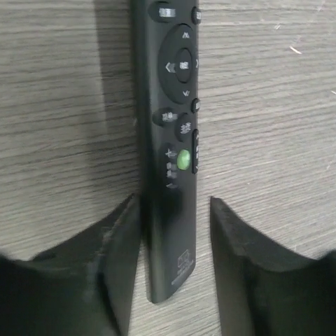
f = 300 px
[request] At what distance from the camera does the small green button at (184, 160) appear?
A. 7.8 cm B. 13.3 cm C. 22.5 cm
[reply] B
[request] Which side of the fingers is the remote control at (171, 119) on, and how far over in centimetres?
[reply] Left by 0.1 cm.
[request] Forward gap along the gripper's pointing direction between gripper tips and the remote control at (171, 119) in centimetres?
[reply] 1.2 cm.
